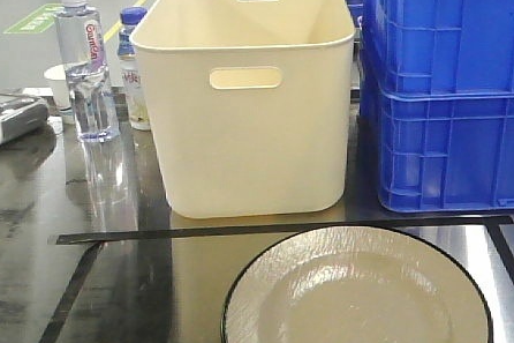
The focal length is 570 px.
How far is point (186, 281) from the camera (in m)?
0.75
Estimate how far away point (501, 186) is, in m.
0.72
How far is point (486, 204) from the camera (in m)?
0.72
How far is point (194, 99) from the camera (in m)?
0.62
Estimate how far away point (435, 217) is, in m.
0.71
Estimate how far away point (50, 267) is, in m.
0.64
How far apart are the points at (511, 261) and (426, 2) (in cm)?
30.9
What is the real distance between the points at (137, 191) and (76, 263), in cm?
14.8
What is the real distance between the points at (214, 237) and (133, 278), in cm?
11.4
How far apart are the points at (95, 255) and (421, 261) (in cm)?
38.2
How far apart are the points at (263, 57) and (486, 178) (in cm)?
31.7
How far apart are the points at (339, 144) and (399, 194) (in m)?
0.10
